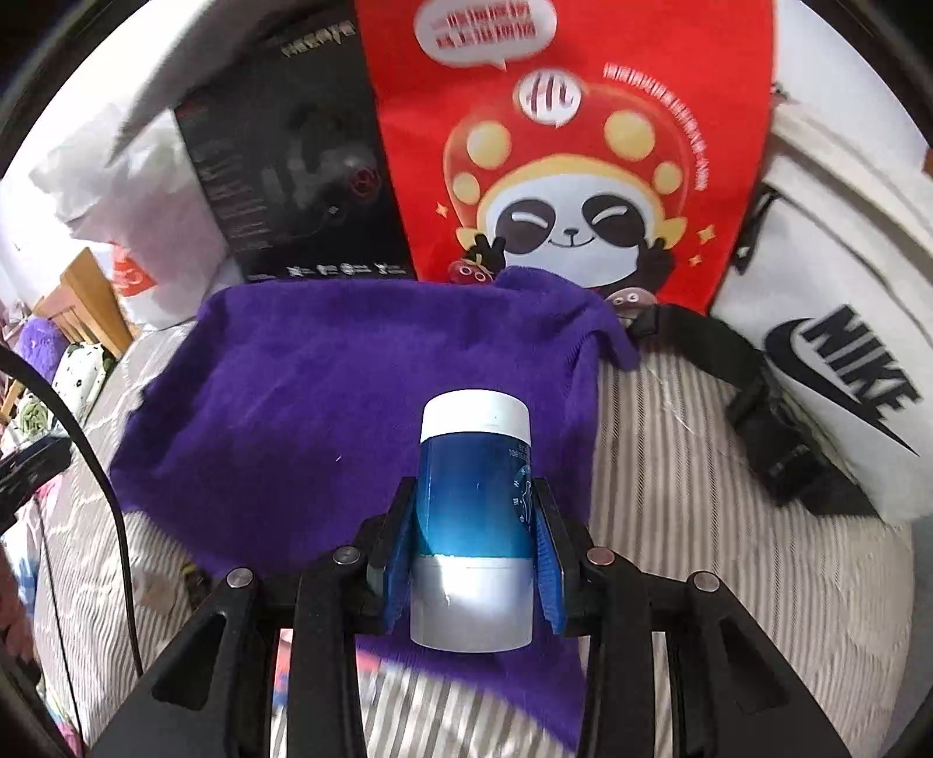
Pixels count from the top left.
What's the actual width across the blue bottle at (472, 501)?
3.4 cm
